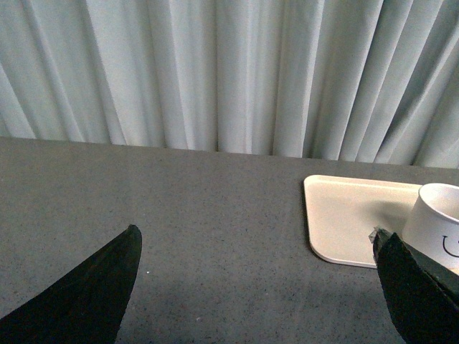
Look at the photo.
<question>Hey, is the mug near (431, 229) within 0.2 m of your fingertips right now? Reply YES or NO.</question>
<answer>NO.</answer>
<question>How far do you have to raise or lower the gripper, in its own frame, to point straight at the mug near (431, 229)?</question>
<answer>0.177 m down.</answer>
